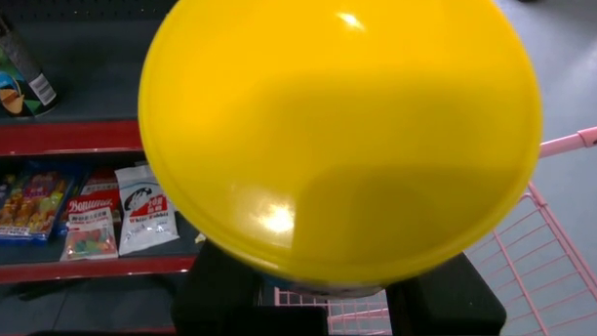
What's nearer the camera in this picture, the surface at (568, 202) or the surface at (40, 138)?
surface at (40, 138)

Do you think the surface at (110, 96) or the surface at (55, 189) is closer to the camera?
surface at (110, 96)

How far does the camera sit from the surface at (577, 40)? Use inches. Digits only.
90.4

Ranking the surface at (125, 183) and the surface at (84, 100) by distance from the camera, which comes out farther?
surface at (125, 183)

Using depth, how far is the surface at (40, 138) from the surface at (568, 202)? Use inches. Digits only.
71.1

